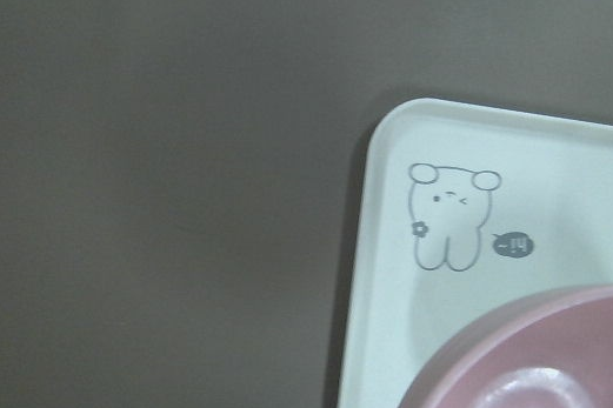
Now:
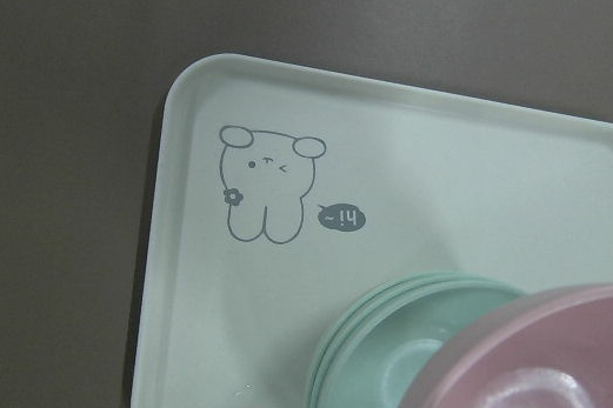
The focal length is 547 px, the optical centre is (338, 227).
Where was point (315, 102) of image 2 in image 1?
[492, 139]
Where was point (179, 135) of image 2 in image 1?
[376, 174]
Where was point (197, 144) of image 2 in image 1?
[389, 181]
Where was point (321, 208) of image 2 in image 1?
[496, 237]
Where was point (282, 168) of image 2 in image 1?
[463, 201]
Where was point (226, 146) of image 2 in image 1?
[415, 182]
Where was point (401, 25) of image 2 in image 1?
[568, 62]
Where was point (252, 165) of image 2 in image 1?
[436, 199]
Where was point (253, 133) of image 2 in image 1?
[438, 169]
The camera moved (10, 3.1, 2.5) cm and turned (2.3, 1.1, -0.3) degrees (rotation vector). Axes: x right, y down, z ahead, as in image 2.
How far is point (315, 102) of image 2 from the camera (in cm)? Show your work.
Match in image 1: (492, 139)
Lens distortion: small
Without the rotation = (492, 139) rotated by (-2.3, -1.1, 0.3) degrees = (480, 163)
Parallax in x = 480 − 315 = 165 px
Pixels from centre = 480 − 338 = 142 px
Depth = (focal length × move right − pixels from centre × move ahead) ÷ parallax = (547 × 10 − 142 × 2.5) ÷ 165 = (5470 − 355) ÷ 165 = 5115 ÷ 165 = 31.0 cm
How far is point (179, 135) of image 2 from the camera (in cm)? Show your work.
Match in image 1: (376, 174)
Lens distortion: small
Without the rotation = (376, 174) rotated by (-2.3, -1.1, 0.3) degrees = (366, 196)
Parallax in x = 366 − 179 = 187 px
Pixels from centre = 366 − 338 = 28 px
Depth = (focal length × move right − pixels from centre × move ahead) ÷ parallax = (547 × 10 − 28 × 2.5) ÷ 187 = (5470 − 70) ÷ 187 = 5400 ÷ 187 = 28.9 cm
